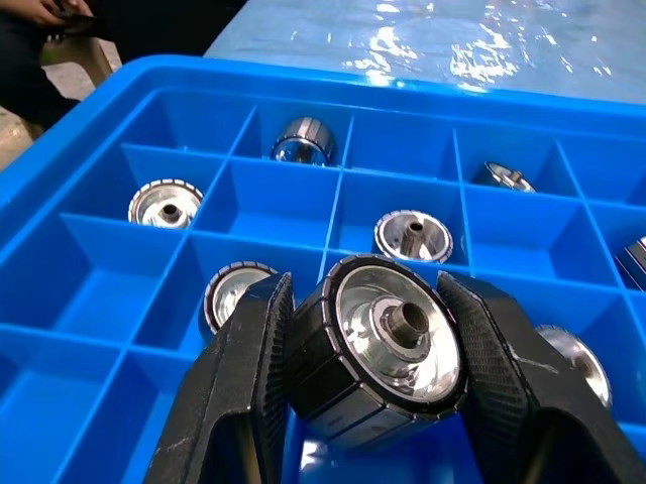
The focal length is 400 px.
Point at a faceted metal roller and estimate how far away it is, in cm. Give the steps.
Location: (375, 367)
Edges: (346, 258), (390, 437)
Size in the image = sqrt((390 - 346)^2 + (437 - 258)^2) = 184 px
True size ≈ 3.7 cm
Distance from the camera = focal length * true size / size in the image = 400 * 3.7 / 184 = 8.0 cm
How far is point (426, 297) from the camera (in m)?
0.09
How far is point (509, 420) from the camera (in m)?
0.06
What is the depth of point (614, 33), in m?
0.41
